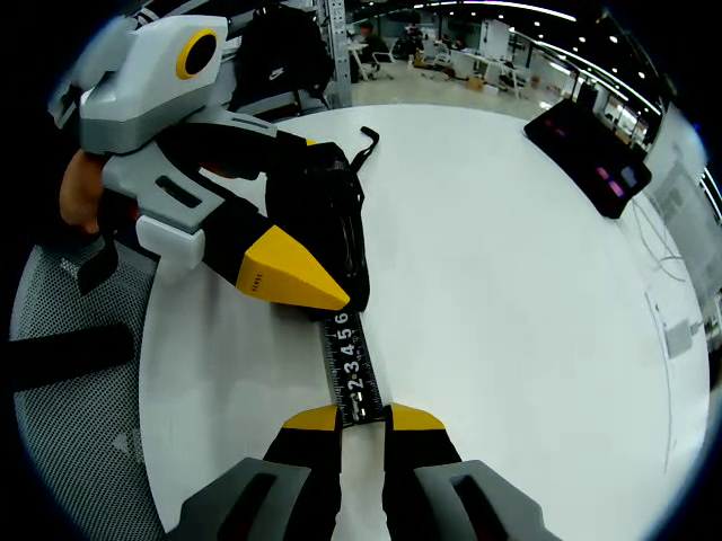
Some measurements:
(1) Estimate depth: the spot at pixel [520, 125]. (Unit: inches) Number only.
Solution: 12.7
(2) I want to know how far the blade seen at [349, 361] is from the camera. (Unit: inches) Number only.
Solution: 4.9
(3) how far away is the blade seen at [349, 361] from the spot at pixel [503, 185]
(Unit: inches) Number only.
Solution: 9.5
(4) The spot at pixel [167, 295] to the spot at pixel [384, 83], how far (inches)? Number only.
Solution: 133.4
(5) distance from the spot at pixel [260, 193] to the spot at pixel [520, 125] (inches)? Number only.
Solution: 19.6
